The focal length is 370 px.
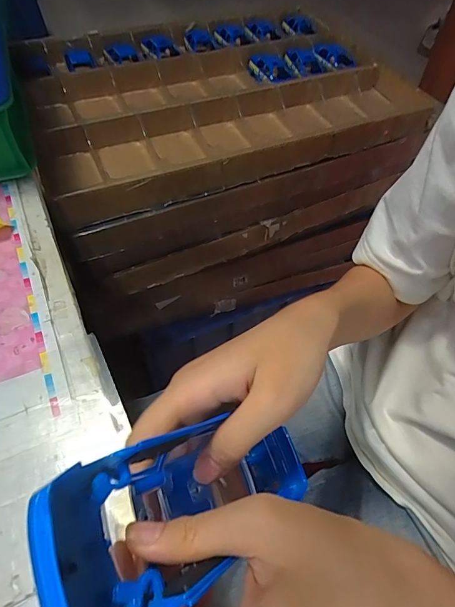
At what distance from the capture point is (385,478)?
400 mm

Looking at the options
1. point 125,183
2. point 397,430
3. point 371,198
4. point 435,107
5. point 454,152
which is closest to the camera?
point 454,152

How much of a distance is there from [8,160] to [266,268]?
1.707 ft

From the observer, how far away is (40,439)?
0.844 feet

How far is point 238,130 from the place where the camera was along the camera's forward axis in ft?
2.144

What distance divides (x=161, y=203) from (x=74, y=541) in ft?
1.504

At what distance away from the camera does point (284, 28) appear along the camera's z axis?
87.8 cm

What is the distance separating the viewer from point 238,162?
53.9 centimetres

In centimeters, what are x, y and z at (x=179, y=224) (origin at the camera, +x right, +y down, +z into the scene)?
(-7.1, -11.8, 56.1)

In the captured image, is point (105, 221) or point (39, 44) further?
point (39, 44)

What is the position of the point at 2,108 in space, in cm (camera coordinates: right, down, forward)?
(-20.1, -17.5, 34.3)

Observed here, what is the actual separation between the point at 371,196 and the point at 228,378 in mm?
710

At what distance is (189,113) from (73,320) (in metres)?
0.450

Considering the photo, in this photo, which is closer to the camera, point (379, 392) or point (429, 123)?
point (379, 392)

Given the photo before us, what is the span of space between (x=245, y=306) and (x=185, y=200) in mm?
375

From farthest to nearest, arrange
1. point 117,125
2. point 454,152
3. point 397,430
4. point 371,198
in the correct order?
1. point 371,198
2. point 117,125
3. point 397,430
4. point 454,152

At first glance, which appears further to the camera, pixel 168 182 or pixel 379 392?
pixel 168 182

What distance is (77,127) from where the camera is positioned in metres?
0.552

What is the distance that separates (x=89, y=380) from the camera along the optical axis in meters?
0.283

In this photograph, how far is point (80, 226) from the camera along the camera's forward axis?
49.6cm

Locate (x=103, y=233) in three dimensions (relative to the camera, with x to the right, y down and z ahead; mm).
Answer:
(-168, -95, 515)

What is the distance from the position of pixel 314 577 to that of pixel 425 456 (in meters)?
0.296

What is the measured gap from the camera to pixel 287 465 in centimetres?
20.3
